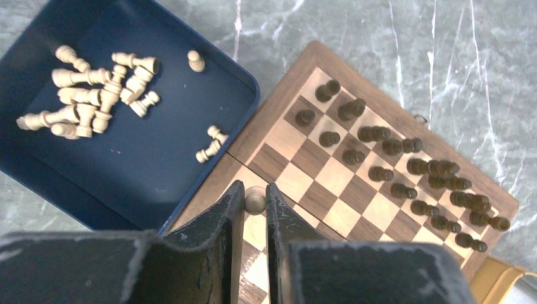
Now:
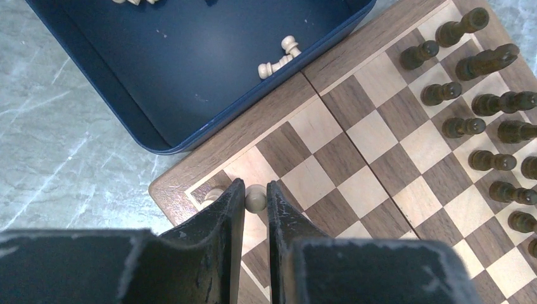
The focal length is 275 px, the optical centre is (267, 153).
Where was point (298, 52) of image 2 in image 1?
[222, 135]
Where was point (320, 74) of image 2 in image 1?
[241, 150]
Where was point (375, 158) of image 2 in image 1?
[300, 197]
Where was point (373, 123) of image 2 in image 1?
[290, 172]
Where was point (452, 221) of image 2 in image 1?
[371, 223]
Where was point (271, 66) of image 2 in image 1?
[205, 151]
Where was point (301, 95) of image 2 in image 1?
[232, 170]
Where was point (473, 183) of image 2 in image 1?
[377, 191]
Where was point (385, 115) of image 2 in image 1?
[298, 164]
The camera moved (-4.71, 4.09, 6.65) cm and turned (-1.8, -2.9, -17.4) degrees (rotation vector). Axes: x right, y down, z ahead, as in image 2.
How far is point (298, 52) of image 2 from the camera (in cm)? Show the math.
Same point in image 1: (222, 135)
Lens distortion: small
Corrected for the turn = (222, 135) rotated by (1.8, 2.9, 17.4) degrees = (245, 116)
Shift in y = 116 − 52 = 64 px
Pixels from centre = 116 − 153 = -37 px
Depth = (focal length × move down − pixels from centre × move ahead) / shift = (275 × 4.09 − (-37) × 6.65) / 64 = (1124.75 − (-246.05)) / 64 = 1370.8 / 64 = 21.4 cm
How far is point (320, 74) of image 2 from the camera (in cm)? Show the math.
Same point in image 1: (241, 150)
Lens distortion: small
Corrected for the turn = (241, 150) rotated by (1.8, 2.9, 17.4) degrees = (258, 136)
Shift in x = 258 − 320 = -62 px
Pixels from centre = 258 − 267 = -9 px
Depth = (focal length × move right − pixels from centre × move ahead) / shift = (275 × (-4.71) − (-9) × 6.65) / (-62) = (-1295.25 − (-59.85)) / (-62) = -1235.4 / (-62) = 19.9 cm
